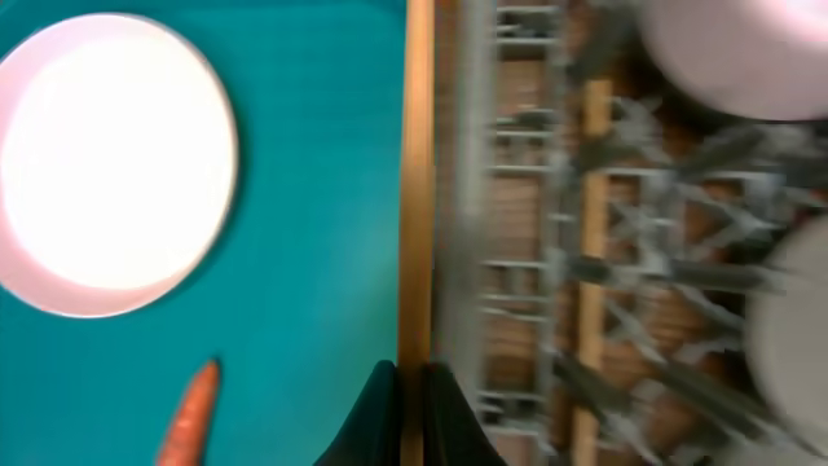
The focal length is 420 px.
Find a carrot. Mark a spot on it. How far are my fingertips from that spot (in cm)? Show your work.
Where the fingertips would meet: pixel (409, 385), depth: about 9.5 cm
Carrot: pixel (194, 418), depth: about 24.2 cm
Forward = object depth - fingertip depth = 24.2 - 9.5 = 14.7 cm
Right of the fingertips: about -12.5 cm
Down from the fingertips: about 7.4 cm
Straight-line distance = sqrt(forward^2 + right^2 + down^2) = sqrt(14.7^2 + (-12.5)^2 + 7.4^2) = 20.7 cm
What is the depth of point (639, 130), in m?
0.222
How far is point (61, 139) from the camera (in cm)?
27.6
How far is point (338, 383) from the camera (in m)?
0.249
